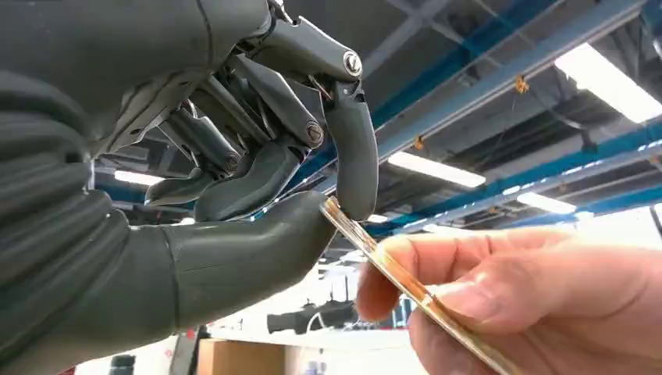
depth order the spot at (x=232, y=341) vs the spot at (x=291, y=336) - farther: spot at (x=232, y=341)
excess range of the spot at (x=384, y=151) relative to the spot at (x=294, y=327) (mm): 2392
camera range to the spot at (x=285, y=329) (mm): 651
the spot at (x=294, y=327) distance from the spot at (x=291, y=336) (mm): 22
